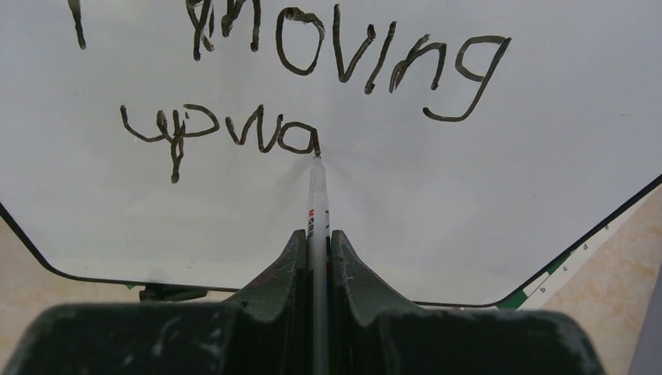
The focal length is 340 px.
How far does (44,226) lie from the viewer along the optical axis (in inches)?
9.14

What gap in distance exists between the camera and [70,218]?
0.23 meters

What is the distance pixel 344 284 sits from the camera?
83mm

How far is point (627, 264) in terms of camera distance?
0.41m

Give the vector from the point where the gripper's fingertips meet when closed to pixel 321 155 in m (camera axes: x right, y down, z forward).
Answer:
(-0.002, -0.040, 0.042)

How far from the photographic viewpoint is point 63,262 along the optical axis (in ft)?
0.87

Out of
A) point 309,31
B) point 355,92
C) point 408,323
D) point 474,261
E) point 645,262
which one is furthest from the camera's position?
point 645,262

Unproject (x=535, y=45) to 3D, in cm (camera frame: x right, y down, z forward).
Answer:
(9.0, -6.4, 14.7)

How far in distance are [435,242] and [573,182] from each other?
97 mm

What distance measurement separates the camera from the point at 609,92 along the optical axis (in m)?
0.16

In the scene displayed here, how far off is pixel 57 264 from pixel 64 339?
0.31 m

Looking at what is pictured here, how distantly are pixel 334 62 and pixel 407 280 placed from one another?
21.2 cm

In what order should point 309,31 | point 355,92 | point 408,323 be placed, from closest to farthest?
point 408,323 → point 309,31 → point 355,92

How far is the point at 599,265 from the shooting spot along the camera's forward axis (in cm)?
40.2

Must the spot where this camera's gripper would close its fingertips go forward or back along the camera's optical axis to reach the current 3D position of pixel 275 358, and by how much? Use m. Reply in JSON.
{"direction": "back", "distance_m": 0.104}

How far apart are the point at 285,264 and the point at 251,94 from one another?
9.7 centimetres

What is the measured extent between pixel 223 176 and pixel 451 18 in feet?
0.47

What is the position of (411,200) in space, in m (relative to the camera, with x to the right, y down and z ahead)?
(0.052, 0.007, 0.219)

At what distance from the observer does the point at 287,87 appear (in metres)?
0.16

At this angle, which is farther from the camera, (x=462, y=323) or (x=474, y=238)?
(x=474, y=238)

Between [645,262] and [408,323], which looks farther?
[645,262]

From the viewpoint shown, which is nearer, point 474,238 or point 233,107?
point 233,107

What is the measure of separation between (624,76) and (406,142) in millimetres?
105

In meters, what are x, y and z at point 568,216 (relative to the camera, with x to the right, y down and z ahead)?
(0.167, 0.019, 0.235)

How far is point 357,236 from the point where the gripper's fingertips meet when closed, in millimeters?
101

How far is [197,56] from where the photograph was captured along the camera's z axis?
0.15 metres

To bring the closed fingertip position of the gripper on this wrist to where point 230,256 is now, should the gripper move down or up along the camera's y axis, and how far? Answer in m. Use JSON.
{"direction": "down", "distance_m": 0.032}
